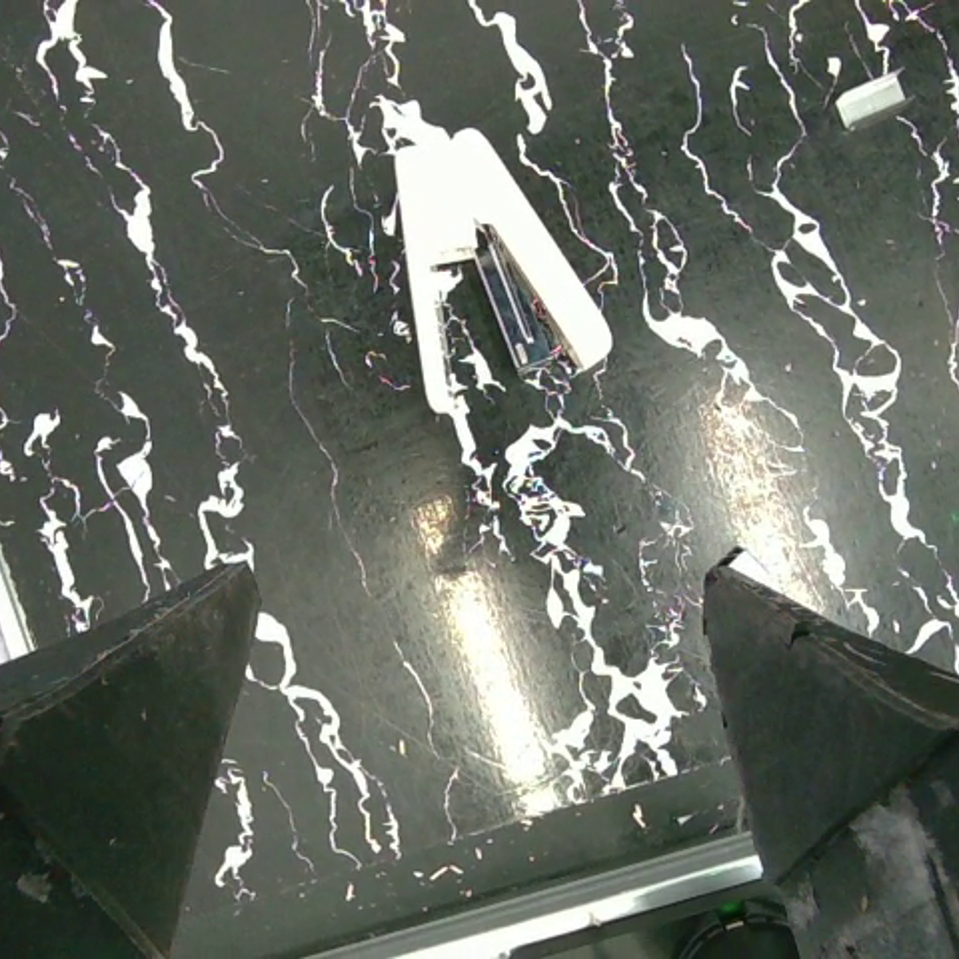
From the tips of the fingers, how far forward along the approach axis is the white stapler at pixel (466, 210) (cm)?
19.5 centimeters
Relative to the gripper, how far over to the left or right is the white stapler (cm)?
0.6 centimeters left
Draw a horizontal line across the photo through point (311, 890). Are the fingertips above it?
yes
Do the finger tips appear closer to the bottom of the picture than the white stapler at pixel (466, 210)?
yes
